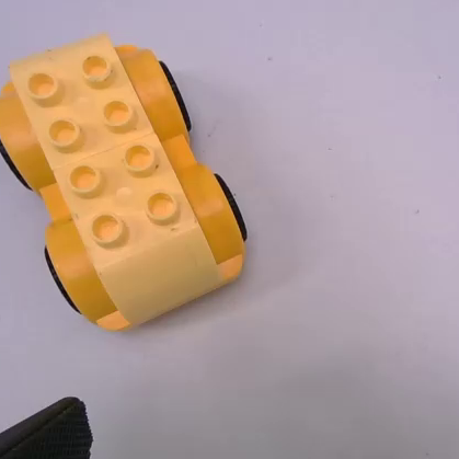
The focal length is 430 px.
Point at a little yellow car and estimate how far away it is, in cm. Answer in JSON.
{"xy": [121, 186], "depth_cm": 12.4}
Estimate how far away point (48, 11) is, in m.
0.18
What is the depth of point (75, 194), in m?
0.12
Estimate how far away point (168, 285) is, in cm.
13.0
